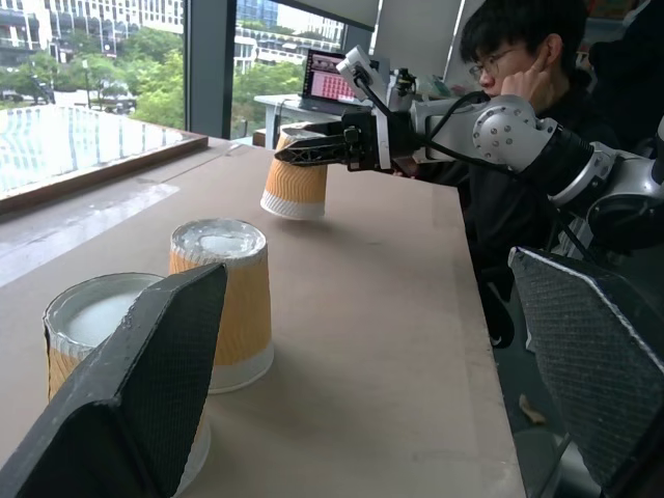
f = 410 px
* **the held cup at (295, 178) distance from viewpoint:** 0.424 m
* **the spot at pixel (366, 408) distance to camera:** 0.245 m
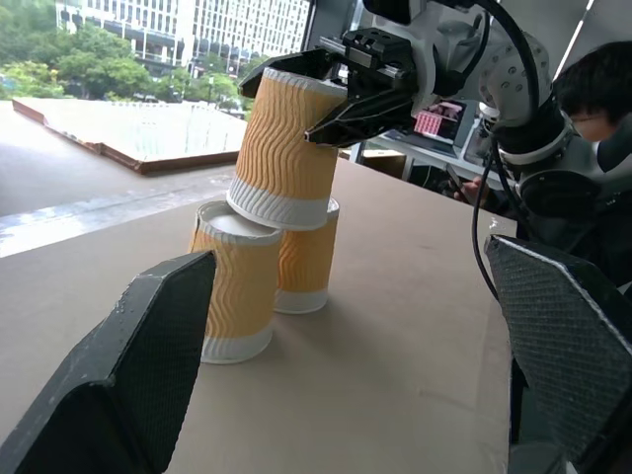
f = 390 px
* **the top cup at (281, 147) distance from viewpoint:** 0.237 m
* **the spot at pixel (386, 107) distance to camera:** 0.249 m
